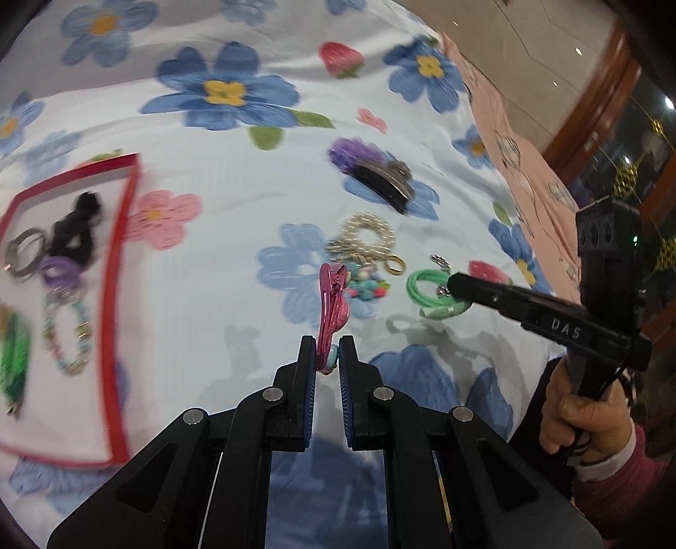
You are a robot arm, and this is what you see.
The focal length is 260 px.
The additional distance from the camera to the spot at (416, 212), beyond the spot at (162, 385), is 19.8 centimeters.
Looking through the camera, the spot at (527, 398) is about 21.6 centimeters away.
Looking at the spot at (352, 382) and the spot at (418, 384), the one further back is the spot at (418, 384).
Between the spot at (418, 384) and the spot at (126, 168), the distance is 35.8 centimeters.
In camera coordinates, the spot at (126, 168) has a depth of 20.9 centimeters.
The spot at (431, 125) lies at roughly 53.1 centimeters from the camera.
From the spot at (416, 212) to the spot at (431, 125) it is 37.9 centimeters.
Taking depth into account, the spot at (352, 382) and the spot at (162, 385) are 12.7 centimeters apart.
